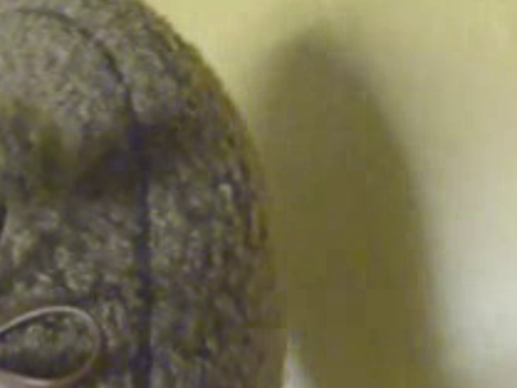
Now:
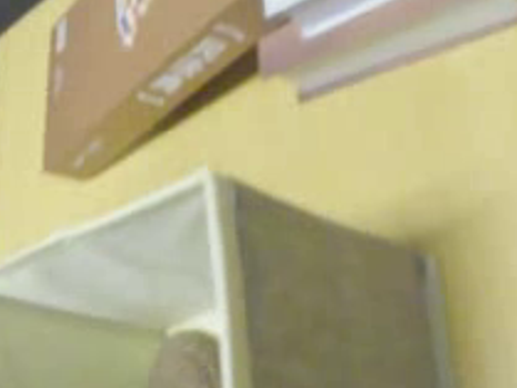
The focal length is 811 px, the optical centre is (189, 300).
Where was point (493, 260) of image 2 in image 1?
out of view
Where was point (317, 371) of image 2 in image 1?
out of view
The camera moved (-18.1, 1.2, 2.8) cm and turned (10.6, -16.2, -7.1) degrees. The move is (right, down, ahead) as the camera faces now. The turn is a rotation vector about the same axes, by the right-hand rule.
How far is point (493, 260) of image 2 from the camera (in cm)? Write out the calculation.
In image 1: out of view, so can't triangulate
Depth ~ 39.1 cm
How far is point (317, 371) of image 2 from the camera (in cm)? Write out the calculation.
In image 1: out of view, so can't triangulate
Depth ~ 29.8 cm
